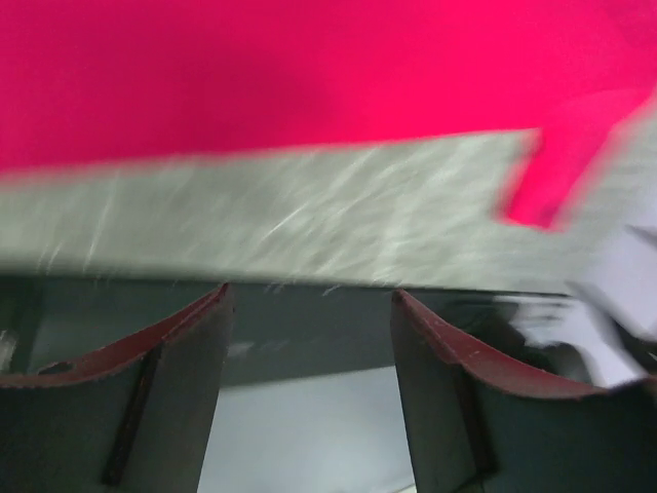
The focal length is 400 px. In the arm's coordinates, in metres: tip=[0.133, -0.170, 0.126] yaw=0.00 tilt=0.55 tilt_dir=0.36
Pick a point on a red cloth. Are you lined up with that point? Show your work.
Red cloth: pixel (106, 79)
Going straight down, the gripper lands at: (214, 161)
Offset right in the image: about -0.042 m
Offset up in the image: about 0.052 m
Image right, in the arm's axes = (cos(yaw), sin(yaw)) = (cos(0.00), sin(0.00)) = (1.000, 0.000)
Image up, in the arm's axes = (-sin(yaw), cos(yaw)) = (0.000, 1.000)
Move = offset right * image right + offset up * image up = -0.042 * (1.000, 0.000) + 0.052 * (0.000, 1.000) = (-0.042, 0.052) m
Target = tip + move = (0.133, -0.170) + (-0.042, 0.052) = (0.091, -0.118) m
Distance to move = sqrt((-0.042)^2 + 0.052^2) = 0.067 m
Lined up (within 0.02 m)? 0.067 >= 0.02, so no
